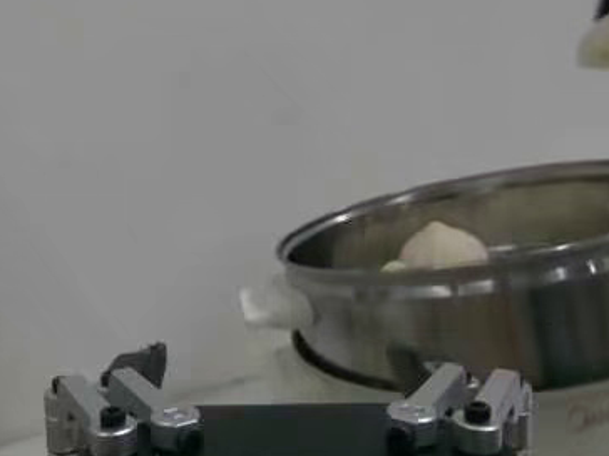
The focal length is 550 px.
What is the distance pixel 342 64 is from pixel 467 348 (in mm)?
472

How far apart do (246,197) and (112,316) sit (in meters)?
0.23

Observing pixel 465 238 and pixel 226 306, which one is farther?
pixel 226 306

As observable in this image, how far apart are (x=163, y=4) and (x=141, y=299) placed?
0.37m

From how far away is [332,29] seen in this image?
0.68 m

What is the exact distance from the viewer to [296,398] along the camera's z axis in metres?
0.39

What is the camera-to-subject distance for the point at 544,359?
296 millimetres

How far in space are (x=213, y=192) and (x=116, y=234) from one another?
5.23 inches

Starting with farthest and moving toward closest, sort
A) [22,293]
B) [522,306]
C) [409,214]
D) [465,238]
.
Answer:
[22,293] → [409,214] → [465,238] → [522,306]

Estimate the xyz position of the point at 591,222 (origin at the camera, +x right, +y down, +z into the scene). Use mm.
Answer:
(239, -4, 485)

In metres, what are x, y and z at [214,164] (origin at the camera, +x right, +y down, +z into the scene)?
(-0.113, -0.079, 0.681)

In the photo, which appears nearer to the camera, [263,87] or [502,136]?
[263,87]

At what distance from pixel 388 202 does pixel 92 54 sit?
39.2 centimetres

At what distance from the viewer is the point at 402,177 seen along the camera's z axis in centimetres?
72.5

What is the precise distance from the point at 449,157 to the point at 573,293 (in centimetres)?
46.4

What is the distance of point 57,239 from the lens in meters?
0.66

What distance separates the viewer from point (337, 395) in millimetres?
358

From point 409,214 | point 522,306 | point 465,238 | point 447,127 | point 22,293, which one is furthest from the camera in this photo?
point 447,127

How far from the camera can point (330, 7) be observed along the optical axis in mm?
677

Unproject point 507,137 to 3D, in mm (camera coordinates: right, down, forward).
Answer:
(261, -117, 741)

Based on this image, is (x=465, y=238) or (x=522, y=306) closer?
(x=522, y=306)

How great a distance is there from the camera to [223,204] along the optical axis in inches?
27.16

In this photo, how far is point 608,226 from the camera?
475 mm
